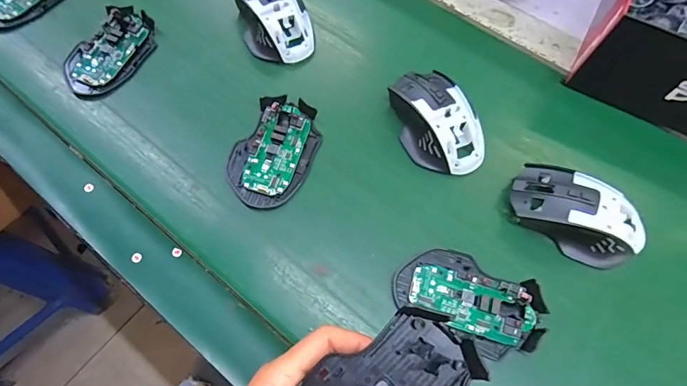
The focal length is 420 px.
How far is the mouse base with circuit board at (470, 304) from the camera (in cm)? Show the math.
Opposite edges: (394, 275), (545, 331)
Physical size ≈ 13.2 cm
Size in the image = √((545 − 394)² + (331 − 275)²) = 161 px
Depth = focal length × physical size / size in the image = 420 × 13.2 / 161 = 34.4 cm
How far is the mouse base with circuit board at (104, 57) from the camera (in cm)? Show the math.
Opposite edges: (144, 11), (73, 93)
Physical size ≈ 11.6 cm
Size in the image = √((144 − 73)² + (93 − 11)²) = 108 px
Depth = focal length × physical size / size in the image = 420 × 11.6 / 108 = 45.1 cm
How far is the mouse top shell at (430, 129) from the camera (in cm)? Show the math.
Opposite edges: (437, 70), (437, 172)
Physical size ≈ 9.8 cm
Size in the image = 172 − 70 = 102 px
Depth = focal length × physical size / size in the image = 420 × 9.8 / 102 = 40.4 cm
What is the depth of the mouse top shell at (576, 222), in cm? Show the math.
Opposite edges: (511, 181), (644, 247)
Physical size ≈ 12.9 cm
Size in the image = √((644 − 511)² + (247 − 181)²) = 148 px
Depth = focal length × physical size / size in the image = 420 × 12.9 / 148 = 36.6 cm
